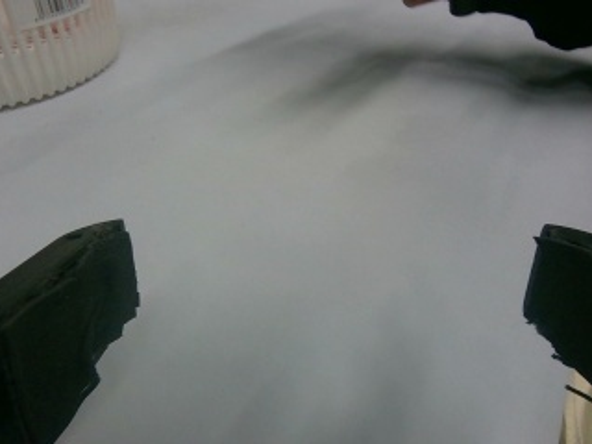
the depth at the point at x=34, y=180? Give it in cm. I'd say 19.3 cm.
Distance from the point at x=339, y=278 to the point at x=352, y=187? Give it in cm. They're about 6.2 cm apart.
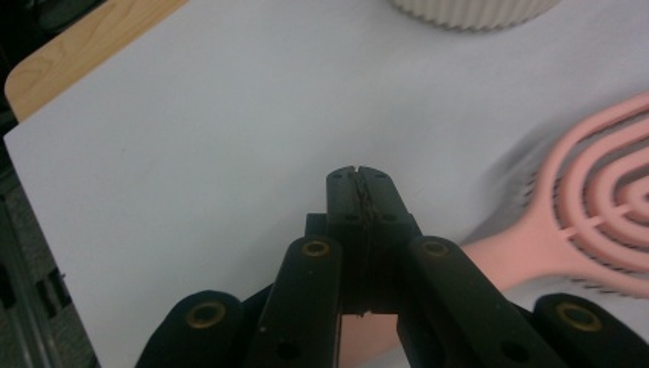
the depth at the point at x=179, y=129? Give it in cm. I'd say 20.5 cm.
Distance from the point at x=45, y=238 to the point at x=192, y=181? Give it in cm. They're about 9.9 cm apart.
